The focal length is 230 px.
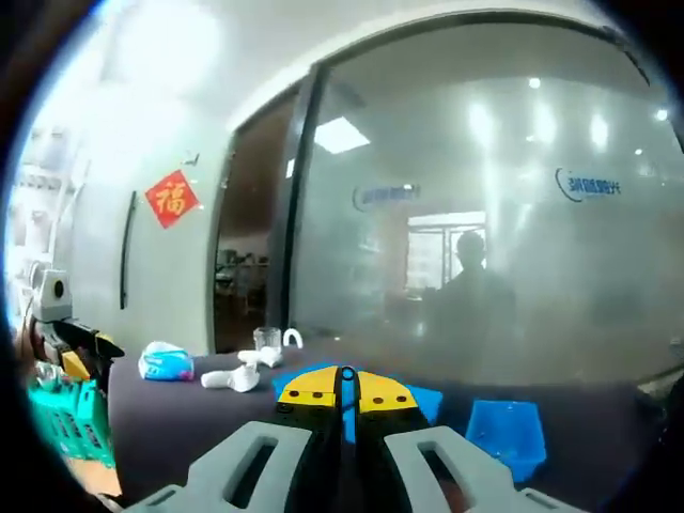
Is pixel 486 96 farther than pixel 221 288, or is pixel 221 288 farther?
pixel 221 288

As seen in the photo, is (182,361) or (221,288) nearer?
(182,361)

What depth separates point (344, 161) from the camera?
78.4cm

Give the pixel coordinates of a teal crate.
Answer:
[70, 428]

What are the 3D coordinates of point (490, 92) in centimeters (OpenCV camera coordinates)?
(44.5, -56.1, 47.6)

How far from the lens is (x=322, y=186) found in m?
0.84

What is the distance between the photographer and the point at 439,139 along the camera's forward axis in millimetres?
582

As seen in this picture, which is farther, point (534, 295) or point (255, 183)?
point (255, 183)

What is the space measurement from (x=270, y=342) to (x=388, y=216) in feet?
1.73

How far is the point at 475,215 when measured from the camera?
0.52 m

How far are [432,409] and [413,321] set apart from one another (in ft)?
1.00

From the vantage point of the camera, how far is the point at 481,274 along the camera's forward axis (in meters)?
0.51

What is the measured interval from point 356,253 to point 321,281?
0.571 ft

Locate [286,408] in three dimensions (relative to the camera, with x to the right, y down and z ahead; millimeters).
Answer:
(-24, 52, 66)

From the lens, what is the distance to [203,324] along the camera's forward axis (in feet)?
4.51

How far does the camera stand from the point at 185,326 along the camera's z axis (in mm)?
1263

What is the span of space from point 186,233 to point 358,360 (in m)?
1.45

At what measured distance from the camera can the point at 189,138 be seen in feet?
3.93
